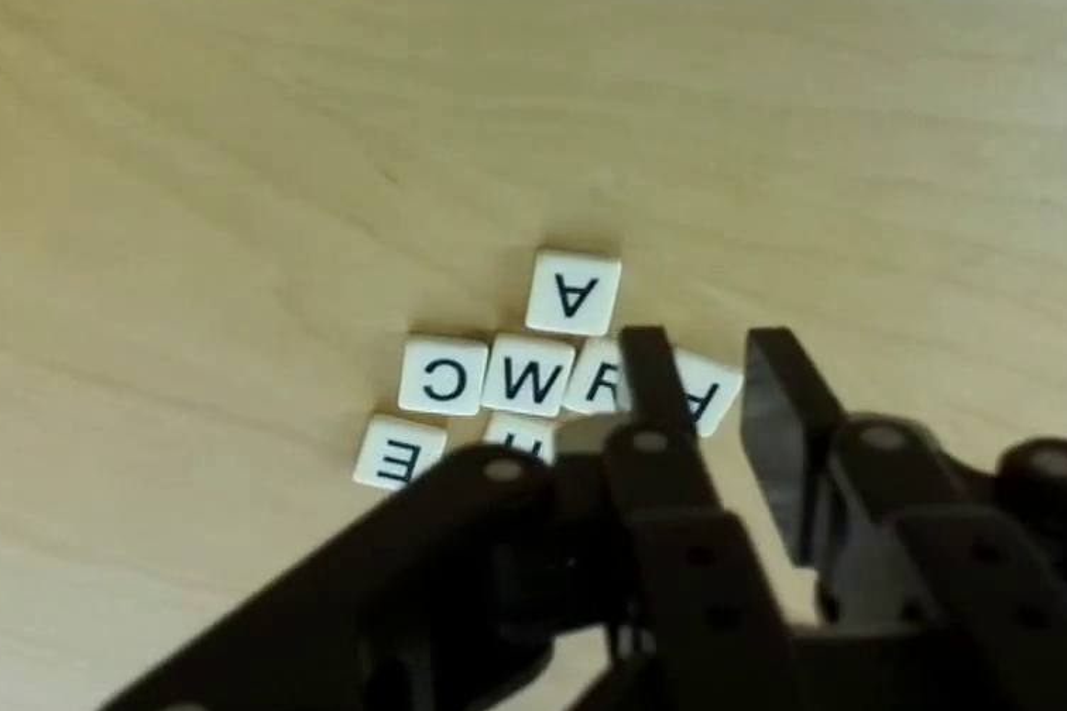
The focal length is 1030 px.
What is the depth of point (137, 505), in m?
0.250
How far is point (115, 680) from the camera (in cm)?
27.5
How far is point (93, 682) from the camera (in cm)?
27.4
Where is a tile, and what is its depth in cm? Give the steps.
Position in the image: (573, 280)
Edges: (531, 288), (615, 300)
Apparent span = √((615 - 531)² + (300 - 288)²) = 85 px
Actual span ≈ 1.9 cm
Distance from the camera = focal length · actual span / apparent span = 1030 · 1.9 / 85 = 23.0 cm
